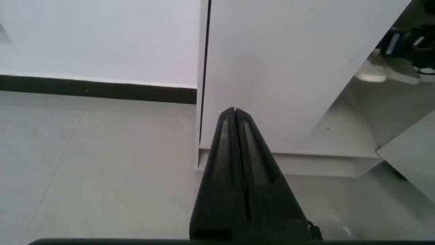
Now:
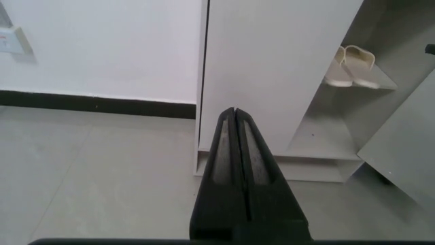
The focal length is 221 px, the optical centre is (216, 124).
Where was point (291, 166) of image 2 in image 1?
[301, 160]
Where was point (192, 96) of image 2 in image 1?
[193, 81]
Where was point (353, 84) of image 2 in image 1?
[388, 78]
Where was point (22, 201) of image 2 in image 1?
[9, 200]
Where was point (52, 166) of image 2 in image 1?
[41, 159]
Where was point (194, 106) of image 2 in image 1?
[195, 92]
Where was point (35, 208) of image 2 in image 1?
[23, 208]
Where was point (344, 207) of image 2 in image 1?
[356, 206]
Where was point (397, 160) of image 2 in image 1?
[426, 165]
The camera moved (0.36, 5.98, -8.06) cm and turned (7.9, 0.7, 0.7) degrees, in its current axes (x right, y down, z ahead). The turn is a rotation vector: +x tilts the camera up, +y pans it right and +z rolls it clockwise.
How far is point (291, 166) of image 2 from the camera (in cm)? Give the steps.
In image 1: (301, 160)
Lens distortion: small
Without the rotation = (301, 160) rotated by (-7.9, -0.7, -0.7) degrees = (301, 191)
Shift in y = 191 - 166 = 25 px
Pixels from centre = 191 - 124 = 67 px
Depth = (focal length * move down - pixels from centre * move ahead) / shift = (221 * 5.98 - 67 * (-8.06)) / 25 = (1321.58 - (-540.02)) / 25 = 1861.6 / 25 = 74.5 cm
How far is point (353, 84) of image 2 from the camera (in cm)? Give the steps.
In image 1: (388, 78)
Lens distortion: small
Without the rotation = (388, 78) rotated by (-7.9, -0.7, -0.7) degrees = (380, 107)
Shift in x = 380 - 353 = 27 px
Pixels from centre = 380 - 216 = 164 px
Depth = (focal length * move right - pixels from centre * move ahead) / shift = (221 * 0.36 - 164 * (-8.06)) / 27 = (79.56 - (-1321.84)) / 27 = 1401.4 / 27 = 51.9 cm
